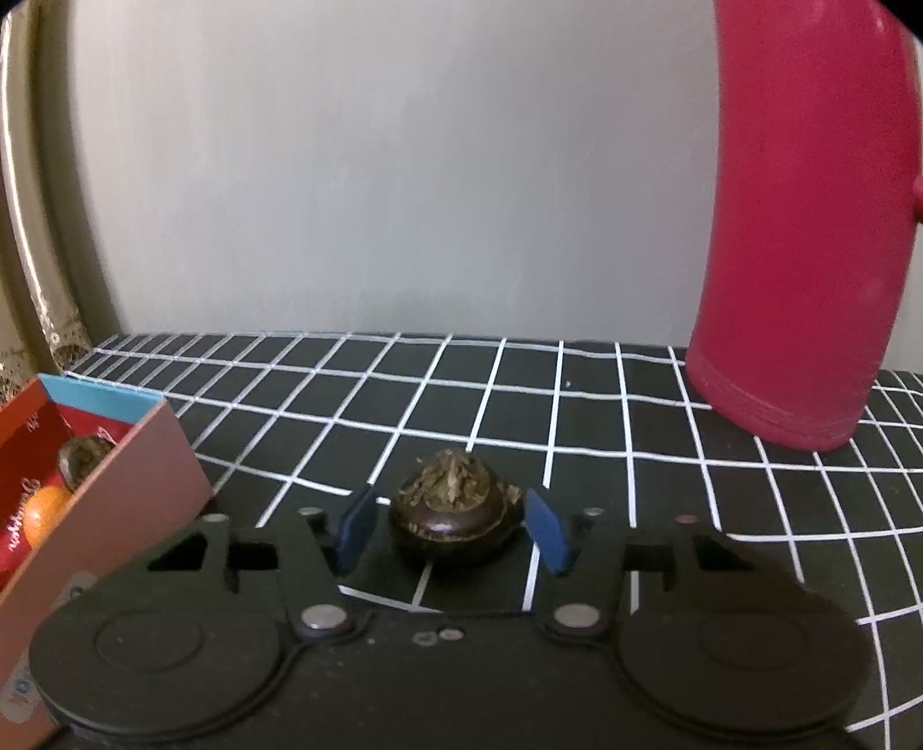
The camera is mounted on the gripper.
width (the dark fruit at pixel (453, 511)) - 4.2 centimeters
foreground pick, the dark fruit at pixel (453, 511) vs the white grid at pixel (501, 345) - The dark fruit
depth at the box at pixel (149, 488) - 13.8 centimeters
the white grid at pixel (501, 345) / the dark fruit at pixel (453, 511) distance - 16.2 centimeters
